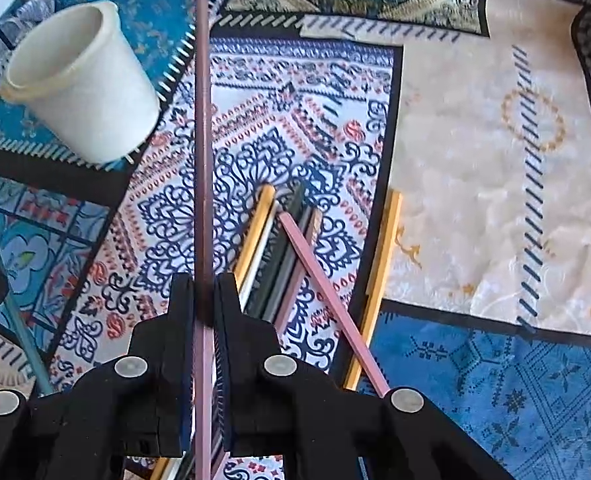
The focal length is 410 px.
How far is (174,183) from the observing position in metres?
0.269

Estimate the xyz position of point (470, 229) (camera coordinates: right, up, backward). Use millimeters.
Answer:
(108, 3, -233)

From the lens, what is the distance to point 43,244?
264 mm

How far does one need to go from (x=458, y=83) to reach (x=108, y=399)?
0.296 m

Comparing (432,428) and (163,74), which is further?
(163,74)

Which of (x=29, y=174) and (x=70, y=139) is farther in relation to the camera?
(x=29, y=174)

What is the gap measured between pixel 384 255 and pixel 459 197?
0.063 meters

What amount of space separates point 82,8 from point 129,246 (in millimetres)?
174

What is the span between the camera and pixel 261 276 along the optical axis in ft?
0.783

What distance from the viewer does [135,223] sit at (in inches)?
10.29

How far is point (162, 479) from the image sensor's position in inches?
7.66

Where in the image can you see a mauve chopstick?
(202, 159)

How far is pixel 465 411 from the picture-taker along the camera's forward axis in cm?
19.6

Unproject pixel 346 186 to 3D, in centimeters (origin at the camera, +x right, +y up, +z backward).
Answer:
(3.2, 3.3, -25.4)

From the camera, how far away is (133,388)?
7.3 cm

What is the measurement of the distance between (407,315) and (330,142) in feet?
0.402

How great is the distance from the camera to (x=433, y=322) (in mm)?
218

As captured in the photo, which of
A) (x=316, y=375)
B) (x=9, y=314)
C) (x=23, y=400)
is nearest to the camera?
(x=23, y=400)
